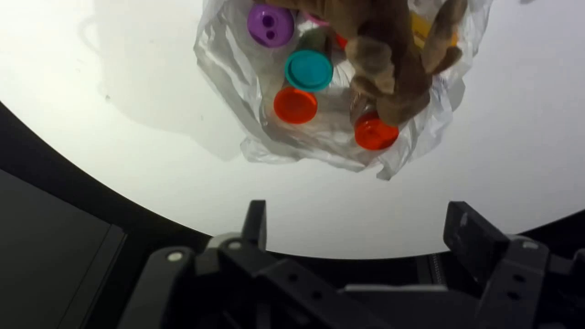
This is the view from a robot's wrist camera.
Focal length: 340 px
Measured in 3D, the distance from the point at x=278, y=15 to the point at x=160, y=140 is 323 millimetres.
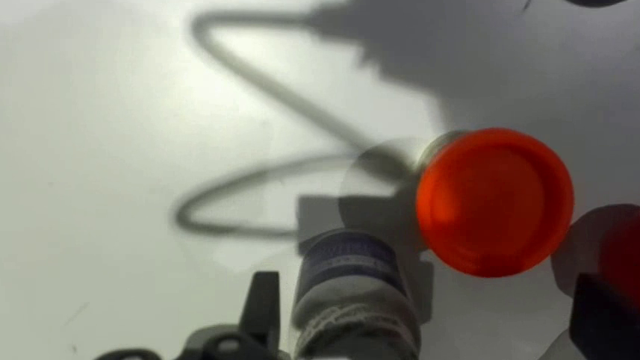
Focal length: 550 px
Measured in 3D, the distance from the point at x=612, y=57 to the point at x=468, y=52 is 58 millimetres.
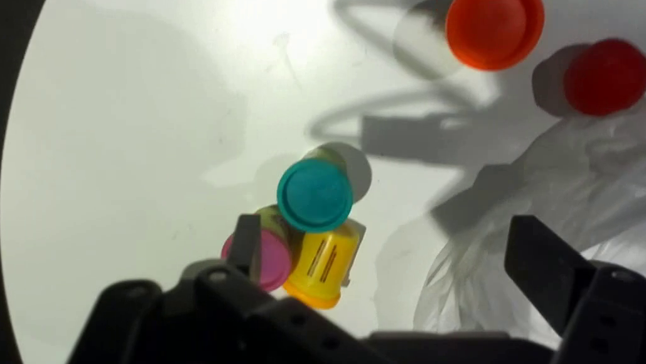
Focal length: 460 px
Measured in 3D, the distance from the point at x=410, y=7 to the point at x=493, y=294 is 190 millimetres.
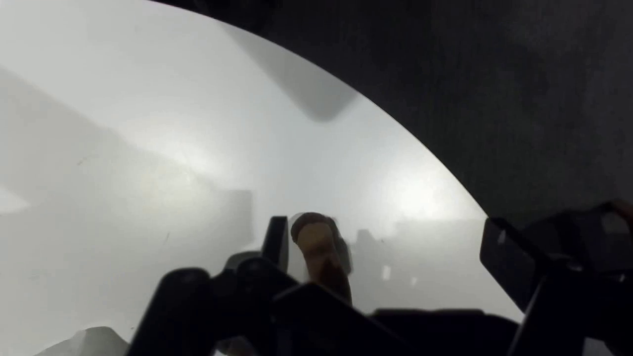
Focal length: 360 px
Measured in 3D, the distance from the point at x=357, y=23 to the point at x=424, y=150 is 963 millimetres.
